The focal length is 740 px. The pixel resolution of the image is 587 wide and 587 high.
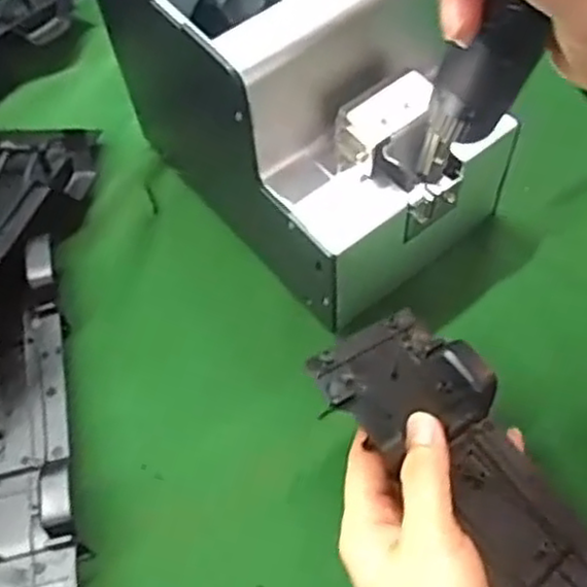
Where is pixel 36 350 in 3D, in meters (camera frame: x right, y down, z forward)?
(-0.131, 0.030, 0.393)

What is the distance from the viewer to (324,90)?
0.357 meters

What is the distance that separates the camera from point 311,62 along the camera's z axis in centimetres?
34.1

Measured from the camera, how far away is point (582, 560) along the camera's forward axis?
12.20 inches

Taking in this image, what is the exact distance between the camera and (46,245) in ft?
1.324

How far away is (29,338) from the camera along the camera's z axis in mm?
398

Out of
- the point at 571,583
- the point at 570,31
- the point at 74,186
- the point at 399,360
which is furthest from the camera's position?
the point at 74,186

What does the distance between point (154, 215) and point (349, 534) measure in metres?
0.227

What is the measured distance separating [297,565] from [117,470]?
0.331 feet

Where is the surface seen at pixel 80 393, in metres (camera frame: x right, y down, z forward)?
(-0.108, 0.052, 0.389)

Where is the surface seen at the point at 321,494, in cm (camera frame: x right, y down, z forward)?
(1.4, 9.9, 36.0)

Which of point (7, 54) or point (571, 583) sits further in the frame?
point (7, 54)

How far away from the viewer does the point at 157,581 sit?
345mm

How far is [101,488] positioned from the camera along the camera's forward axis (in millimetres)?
367

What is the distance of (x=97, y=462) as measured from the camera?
373 millimetres

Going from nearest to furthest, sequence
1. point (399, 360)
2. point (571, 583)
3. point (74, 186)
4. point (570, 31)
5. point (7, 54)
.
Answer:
point (570, 31) < point (571, 583) < point (399, 360) < point (74, 186) < point (7, 54)

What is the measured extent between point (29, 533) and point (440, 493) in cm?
18.6

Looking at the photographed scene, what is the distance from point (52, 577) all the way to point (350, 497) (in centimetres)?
13.4

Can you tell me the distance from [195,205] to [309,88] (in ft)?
0.405

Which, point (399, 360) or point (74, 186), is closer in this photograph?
point (399, 360)

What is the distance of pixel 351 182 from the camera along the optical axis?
0.361 metres

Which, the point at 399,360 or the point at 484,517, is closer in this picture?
the point at 484,517

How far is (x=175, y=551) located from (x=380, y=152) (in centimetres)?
21.0
